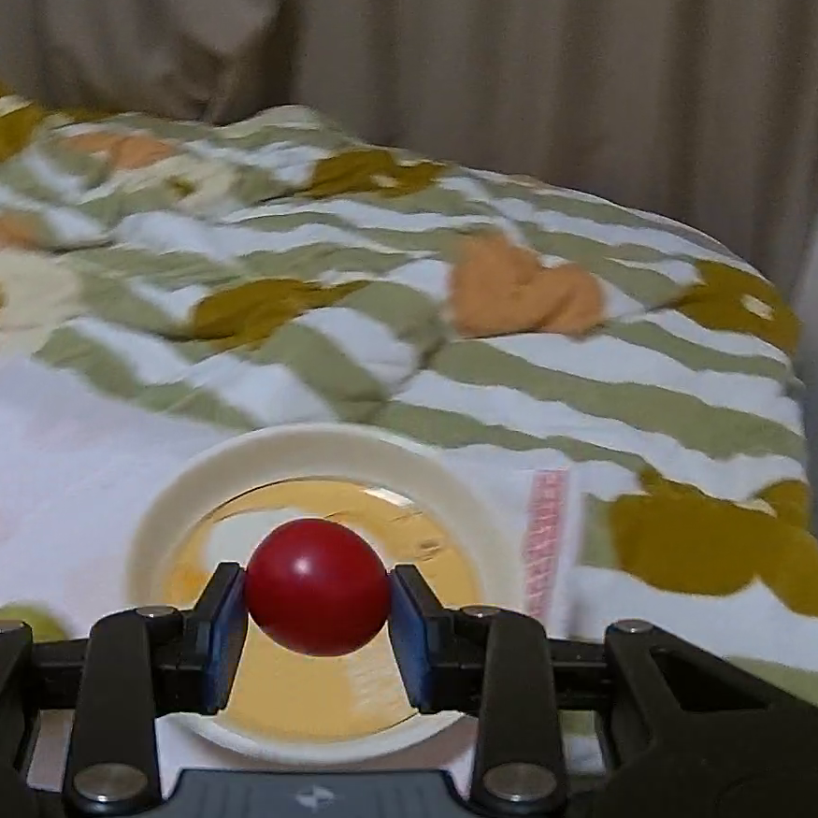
> Say the depth of the striped flowered quilt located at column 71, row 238. Use centimetres. Leave out the unit.
101.8
> how wide would u say the red tomato located at column 315, row 584 is
Use centimetres. Leave out the unit.
2.9
> If I'm looking through this camera, how far away is the red tomato located at column 315, row 584 in centimetres? Leave out the unit.
13.1
> distance the striped flowered quilt located at column 71, row 238 and the red tomato located at column 315, row 584
Use centimetres. Leave out the unit.
101.0
